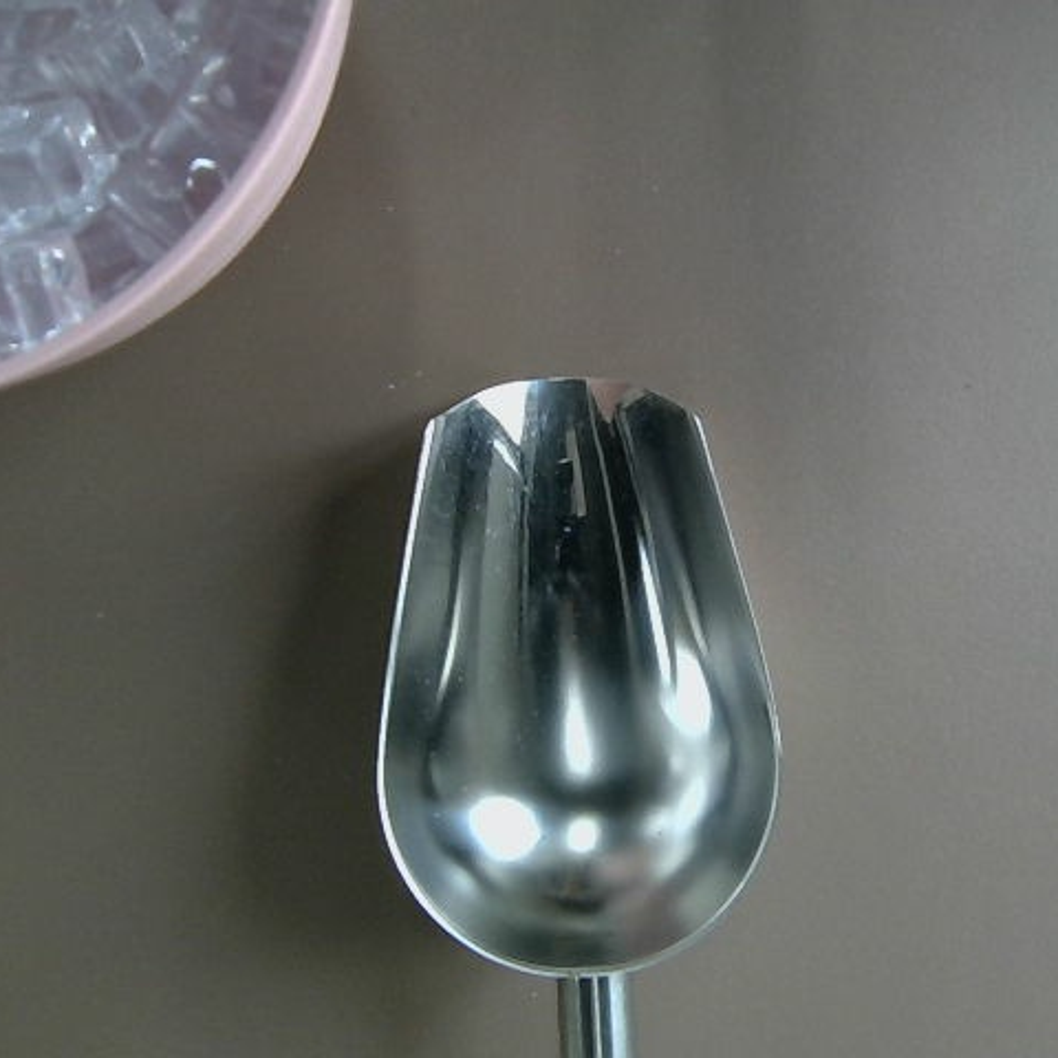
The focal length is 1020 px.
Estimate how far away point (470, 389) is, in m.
0.281
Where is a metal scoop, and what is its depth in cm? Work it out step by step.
Pixel: (578, 772)
Edges: (384, 718), (774, 718)
Span in pixels = 774 - 384 = 390 px
True span ≈ 9.7 cm
Depth = focal length × true span / span in pixels = 1020 × 9.7 / 390 = 25.4 cm
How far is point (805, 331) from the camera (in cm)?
28.7
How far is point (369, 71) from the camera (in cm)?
27.3
